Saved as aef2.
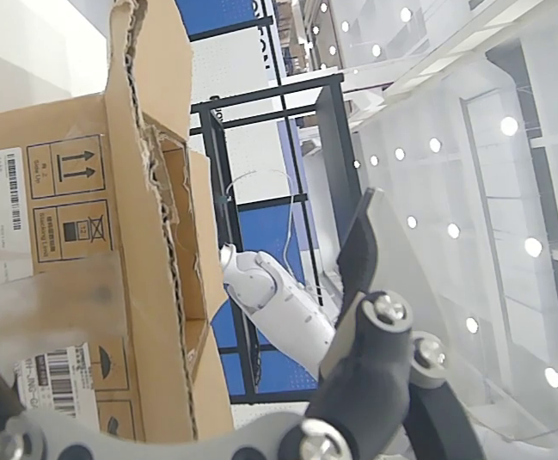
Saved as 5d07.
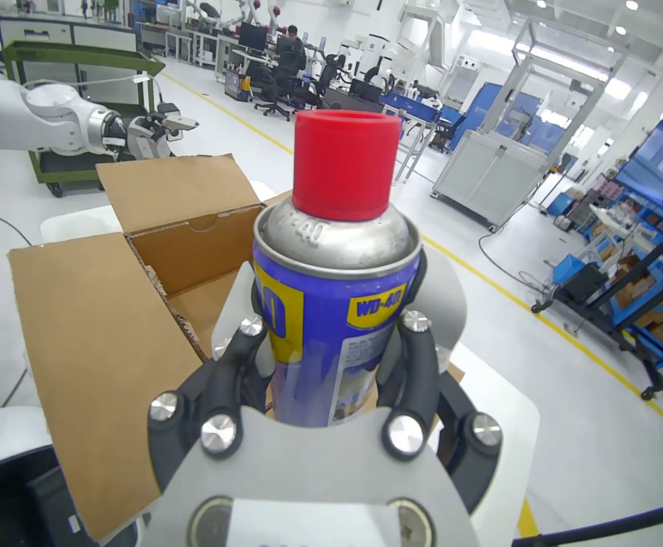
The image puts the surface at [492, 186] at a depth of 9 feet.
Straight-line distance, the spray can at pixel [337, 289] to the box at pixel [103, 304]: 1 foot.
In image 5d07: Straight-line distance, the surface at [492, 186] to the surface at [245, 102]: 14 feet.
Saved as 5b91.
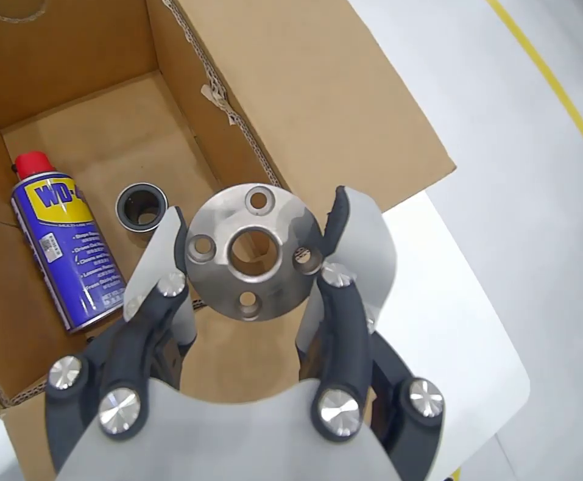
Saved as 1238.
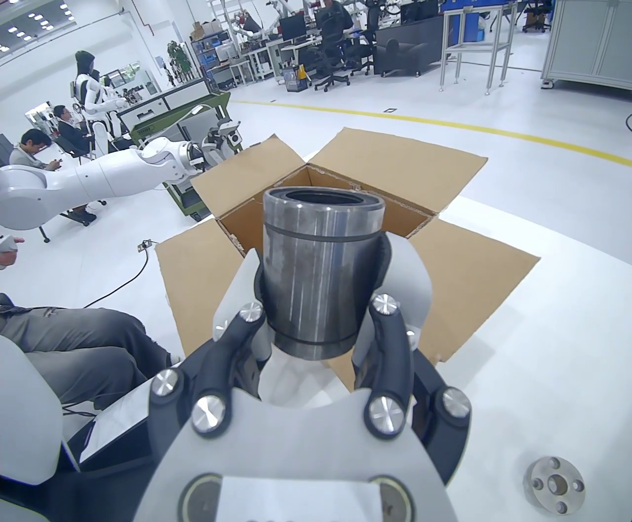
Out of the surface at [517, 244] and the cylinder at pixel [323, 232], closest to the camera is the cylinder at pixel [323, 232].
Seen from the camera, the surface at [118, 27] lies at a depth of 16 feet.
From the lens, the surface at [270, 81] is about 18 feet away.
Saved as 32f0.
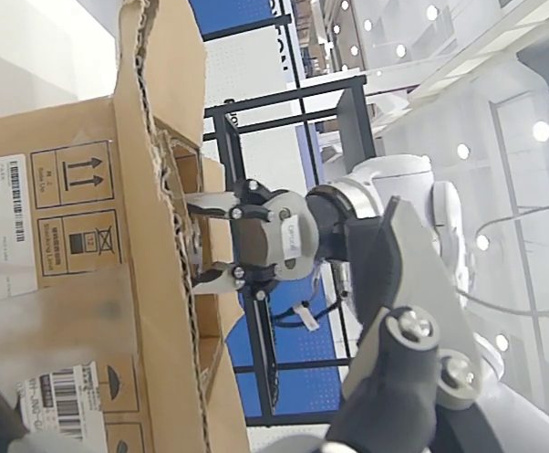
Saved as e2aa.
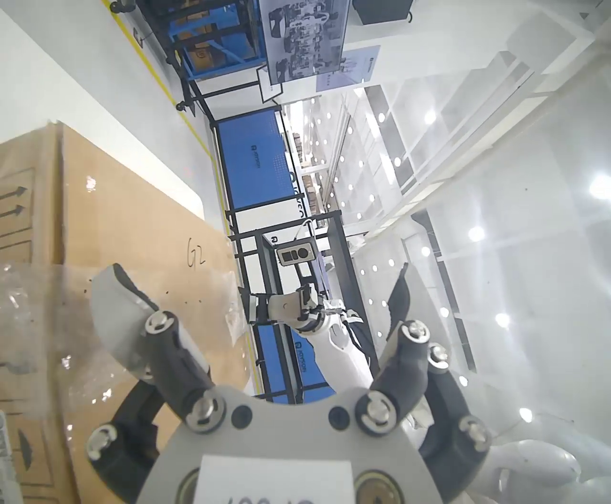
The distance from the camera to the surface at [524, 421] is 10 feet.
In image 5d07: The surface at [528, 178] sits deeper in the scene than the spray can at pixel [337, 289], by 8 feet.
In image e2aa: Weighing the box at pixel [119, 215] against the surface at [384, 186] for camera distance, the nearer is the box at pixel [119, 215].
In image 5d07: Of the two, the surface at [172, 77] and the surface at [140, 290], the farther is the surface at [172, 77].
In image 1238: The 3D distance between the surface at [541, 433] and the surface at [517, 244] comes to 1 foot.
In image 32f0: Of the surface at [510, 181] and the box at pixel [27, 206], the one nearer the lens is the box at pixel [27, 206].
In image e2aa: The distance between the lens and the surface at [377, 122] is 15 feet.
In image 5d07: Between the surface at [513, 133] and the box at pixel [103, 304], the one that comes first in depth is the box at pixel [103, 304].
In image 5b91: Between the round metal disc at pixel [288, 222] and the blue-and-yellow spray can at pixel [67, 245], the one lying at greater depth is the blue-and-yellow spray can.
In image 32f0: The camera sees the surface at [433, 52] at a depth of 17 feet.
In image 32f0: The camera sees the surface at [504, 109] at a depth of 17 feet.
